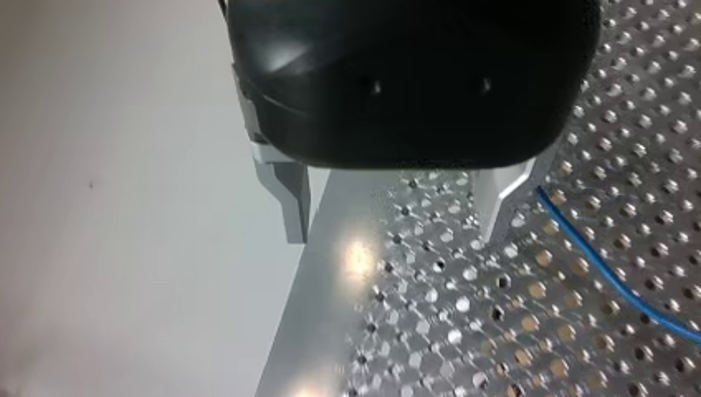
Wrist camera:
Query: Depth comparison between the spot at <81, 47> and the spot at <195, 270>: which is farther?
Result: The spot at <81, 47>.
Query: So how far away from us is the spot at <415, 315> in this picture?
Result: 0.31m.
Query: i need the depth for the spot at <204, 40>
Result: 1.33m.
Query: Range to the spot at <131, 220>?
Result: 1.21m.
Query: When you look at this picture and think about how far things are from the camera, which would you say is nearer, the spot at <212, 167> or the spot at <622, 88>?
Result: The spot at <622, 88>.
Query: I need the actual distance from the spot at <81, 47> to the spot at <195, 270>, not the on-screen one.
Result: 0.79m.
